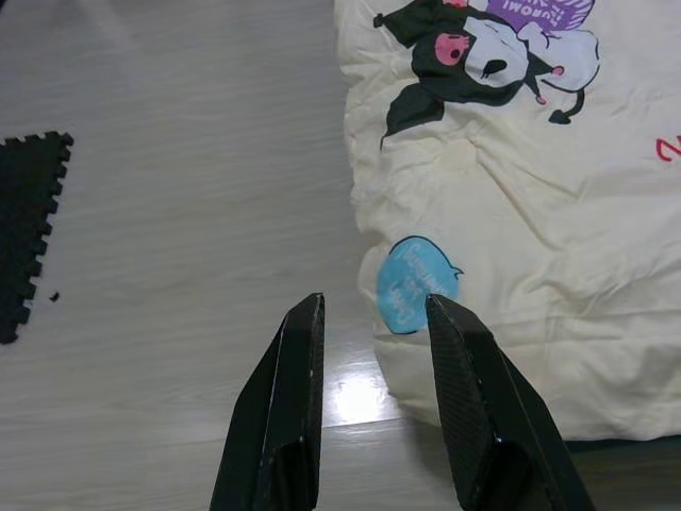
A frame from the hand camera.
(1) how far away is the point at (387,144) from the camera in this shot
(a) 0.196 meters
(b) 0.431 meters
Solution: b
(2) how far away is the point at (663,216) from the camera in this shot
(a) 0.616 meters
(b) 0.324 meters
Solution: b
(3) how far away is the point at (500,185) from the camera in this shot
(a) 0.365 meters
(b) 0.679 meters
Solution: a
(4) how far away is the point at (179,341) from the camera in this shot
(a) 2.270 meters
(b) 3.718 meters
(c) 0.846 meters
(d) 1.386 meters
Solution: c
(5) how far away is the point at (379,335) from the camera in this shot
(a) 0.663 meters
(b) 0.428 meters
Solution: b
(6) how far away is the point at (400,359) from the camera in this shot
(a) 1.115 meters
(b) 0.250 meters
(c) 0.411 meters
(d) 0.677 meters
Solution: c
